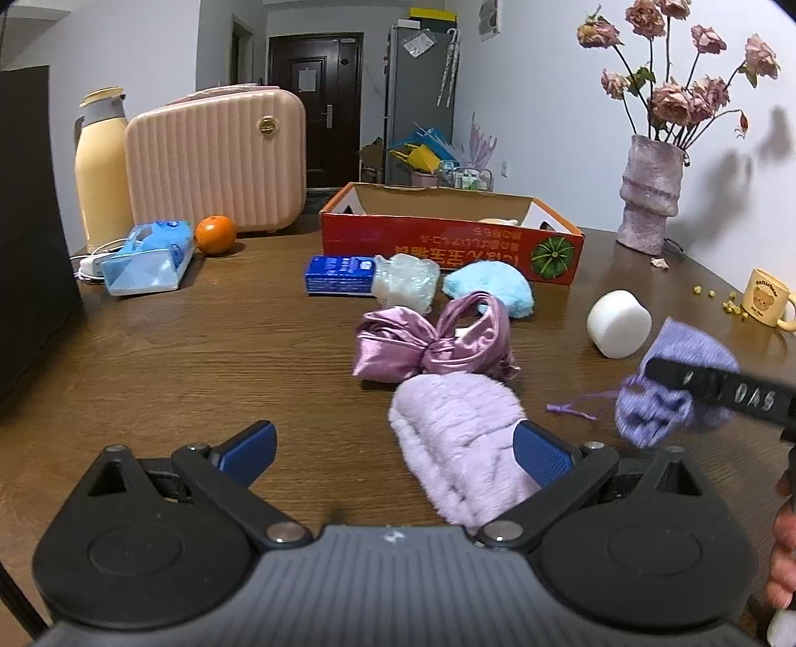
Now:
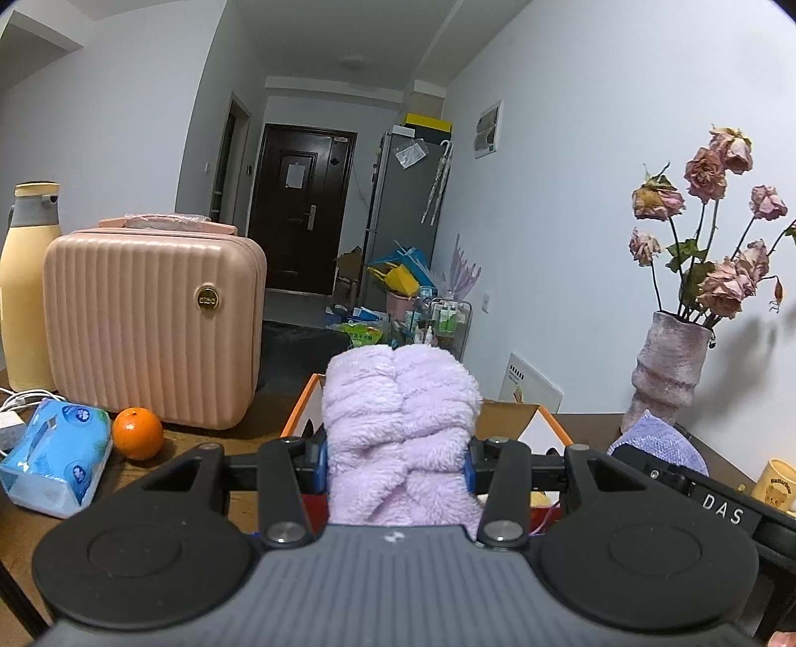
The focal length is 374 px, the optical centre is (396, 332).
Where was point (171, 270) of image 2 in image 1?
[237, 114]
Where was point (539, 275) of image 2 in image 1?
[548, 136]
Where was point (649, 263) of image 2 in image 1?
[620, 96]
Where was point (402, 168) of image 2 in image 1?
[412, 58]
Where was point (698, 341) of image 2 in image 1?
[670, 156]
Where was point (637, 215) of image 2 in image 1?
[582, 44]
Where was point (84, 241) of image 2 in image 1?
[162, 111]
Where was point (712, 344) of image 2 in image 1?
[686, 163]
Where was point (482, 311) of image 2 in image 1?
[501, 176]
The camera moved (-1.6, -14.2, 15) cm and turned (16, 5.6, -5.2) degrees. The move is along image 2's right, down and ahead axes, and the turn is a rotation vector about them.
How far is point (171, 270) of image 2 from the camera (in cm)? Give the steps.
In image 1: (237, 114)
Lens distortion: too large to triangulate
Depth ≈ 33.6 cm
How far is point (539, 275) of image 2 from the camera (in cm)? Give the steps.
In image 1: (548, 136)
Lens distortion: too large to triangulate
Depth ≈ 140.4 cm
